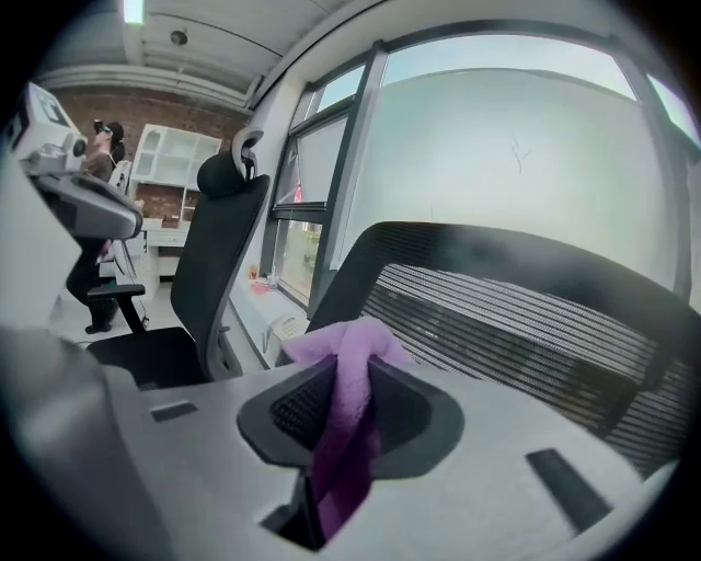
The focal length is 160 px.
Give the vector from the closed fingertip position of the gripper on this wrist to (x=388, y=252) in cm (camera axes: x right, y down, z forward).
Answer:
(4.1, -7.5, 4.6)

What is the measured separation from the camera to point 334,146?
106.3 cm

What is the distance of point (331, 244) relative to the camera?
36.22 inches

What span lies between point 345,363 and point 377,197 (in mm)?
875

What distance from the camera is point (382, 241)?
0.518 feet

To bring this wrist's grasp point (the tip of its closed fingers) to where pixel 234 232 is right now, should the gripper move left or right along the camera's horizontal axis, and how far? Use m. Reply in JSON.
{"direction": "left", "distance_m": 0.236}

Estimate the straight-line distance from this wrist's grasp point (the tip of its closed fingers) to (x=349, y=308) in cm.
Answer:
5.0

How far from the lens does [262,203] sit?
0.887 feet

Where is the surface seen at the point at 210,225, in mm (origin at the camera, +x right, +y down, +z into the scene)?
(-391, -139, 362)

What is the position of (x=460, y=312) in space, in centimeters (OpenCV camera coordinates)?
(8.2, 2.8, 11.1)

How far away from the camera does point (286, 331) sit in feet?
2.639

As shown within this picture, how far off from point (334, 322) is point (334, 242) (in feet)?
2.677

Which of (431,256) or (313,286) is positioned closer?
(431,256)

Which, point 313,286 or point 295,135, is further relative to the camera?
point 295,135

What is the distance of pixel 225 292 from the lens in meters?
0.282

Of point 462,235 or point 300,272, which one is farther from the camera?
point 300,272

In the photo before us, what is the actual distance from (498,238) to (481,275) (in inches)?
1.35

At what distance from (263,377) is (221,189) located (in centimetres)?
51.3

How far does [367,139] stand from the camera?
840 millimetres

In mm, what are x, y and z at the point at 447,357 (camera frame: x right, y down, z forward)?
(71, 61, 106)

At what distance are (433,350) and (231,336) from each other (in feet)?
4.365

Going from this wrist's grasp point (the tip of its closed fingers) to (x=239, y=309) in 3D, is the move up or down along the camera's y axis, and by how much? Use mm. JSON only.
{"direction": "down", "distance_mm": 228}

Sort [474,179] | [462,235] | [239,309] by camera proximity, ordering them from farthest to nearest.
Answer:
[239,309], [474,179], [462,235]

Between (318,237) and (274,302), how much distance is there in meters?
0.580

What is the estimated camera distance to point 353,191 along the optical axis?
35.83 inches

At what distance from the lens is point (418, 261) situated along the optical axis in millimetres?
138

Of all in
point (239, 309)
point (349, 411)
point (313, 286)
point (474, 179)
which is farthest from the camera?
point (239, 309)
